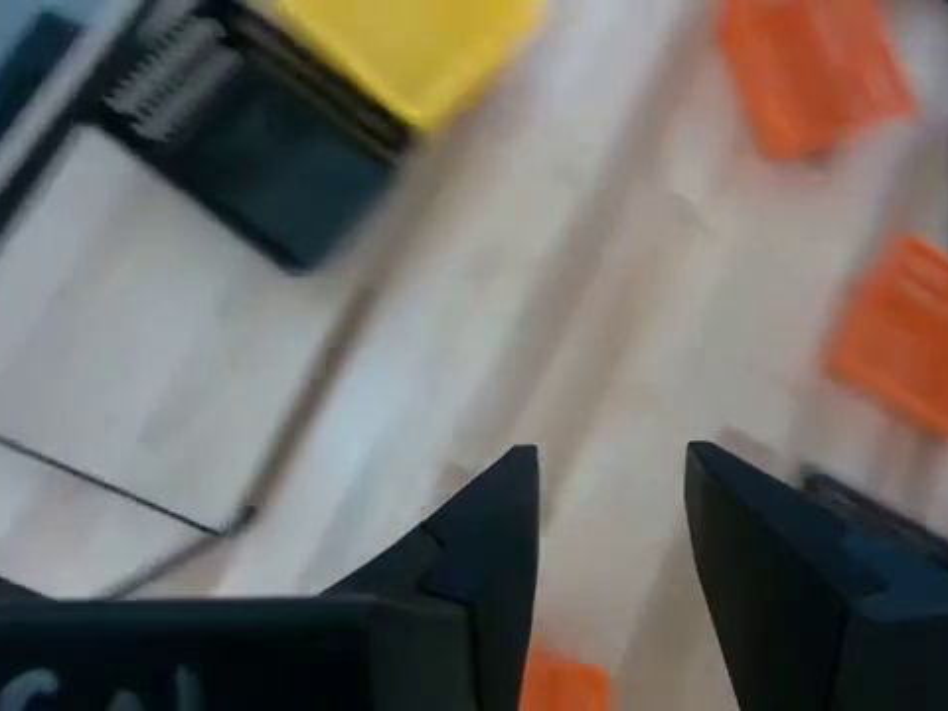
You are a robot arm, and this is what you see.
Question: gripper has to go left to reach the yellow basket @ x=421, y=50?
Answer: Yes

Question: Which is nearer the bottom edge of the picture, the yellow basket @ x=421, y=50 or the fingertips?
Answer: The fingertips

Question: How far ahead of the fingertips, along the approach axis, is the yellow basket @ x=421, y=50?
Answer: Roughly 37.7 centimeters

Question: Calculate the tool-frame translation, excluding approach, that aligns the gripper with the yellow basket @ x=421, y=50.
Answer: 10.0 centimeters to the left; 10.7 centimeters up

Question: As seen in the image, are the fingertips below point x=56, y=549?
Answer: No

